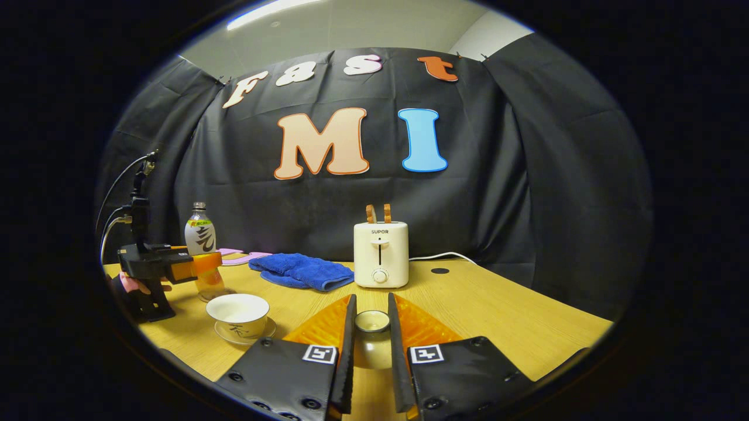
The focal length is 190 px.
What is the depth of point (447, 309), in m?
0.28
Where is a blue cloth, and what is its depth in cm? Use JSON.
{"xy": [297, 271], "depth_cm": 45.6}
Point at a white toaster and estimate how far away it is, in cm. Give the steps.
Position in the image: (381, 237)
Edge pixels: (354, 254), (408, 254)
Span in the image = 408 - 354 = 54 px
Actual span ≈ 12.3 cm
Depth = focal length * actual span / span in the image = 190 * 12.3 / 54 = 43.3 cm
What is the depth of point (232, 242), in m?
0.74
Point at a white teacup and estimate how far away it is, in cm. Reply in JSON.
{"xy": [237, 310], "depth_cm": 16.7}
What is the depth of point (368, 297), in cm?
37.0
